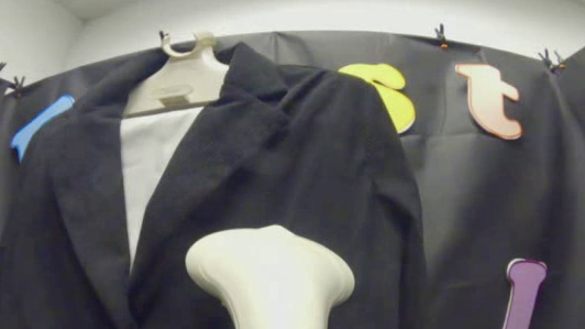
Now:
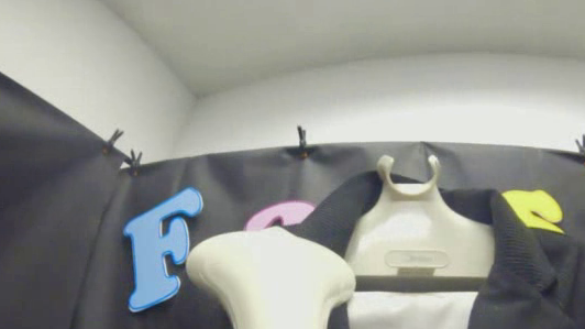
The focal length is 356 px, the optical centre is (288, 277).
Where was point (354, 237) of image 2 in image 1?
[136, 90]
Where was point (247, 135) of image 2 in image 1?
[127, 43]
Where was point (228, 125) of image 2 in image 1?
[109, 37]
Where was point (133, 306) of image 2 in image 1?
hidden
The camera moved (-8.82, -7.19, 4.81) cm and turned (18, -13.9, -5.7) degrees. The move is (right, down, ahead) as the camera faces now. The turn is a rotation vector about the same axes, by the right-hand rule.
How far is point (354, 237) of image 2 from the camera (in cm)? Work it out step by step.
Match in image 1: (136, 90)
Lens distortion: too large to triangulate
Depth by eye ≈ 24.2 cm
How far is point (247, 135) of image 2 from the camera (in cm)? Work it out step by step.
Match in image 1: (127, 43)
Lens distortion: too large to triangulate
Depth by eye ≈ 124.4 cm
